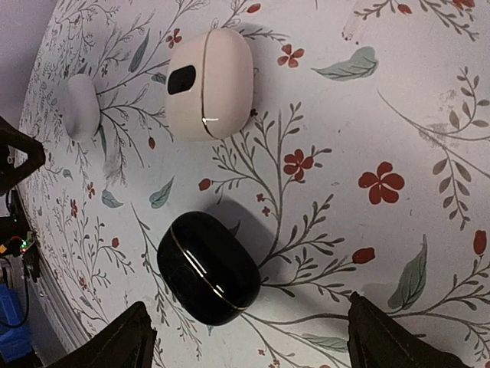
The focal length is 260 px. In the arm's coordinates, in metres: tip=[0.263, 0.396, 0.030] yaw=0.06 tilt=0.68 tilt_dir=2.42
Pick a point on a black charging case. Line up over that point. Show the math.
Black charging case: at (208, 270)
Where the gripper would land: (274, 295)
Error right in the picture ≈ -0.018 m
Error up in the picture ≈ 0.017 m
Picture right, in the arm's axes = (cos(yaw), sin(yaw)) = (cos(0.06), sin(0.06)) = (0.998, 0.060)
Picture up, in the arm's axes = (-sin(yaw), cos(yaw)) = (-0.060, 0.998)
Move = error right × picture right + error up × picture up = -0.018 × (0.998, 0.060) + 0.017 × (-0.060, 0.998) = (-0.019, 0.016) m
Goal = tip + move = (0.263, 0.396) + (-0.019, 0.016) = (0.244, 0.412) m
Distance to move = √((-0.019)² + 0.016²) = 0.025 m
Already lined up (within 0.02 m)? 0.025 ≥ 0.02, so no
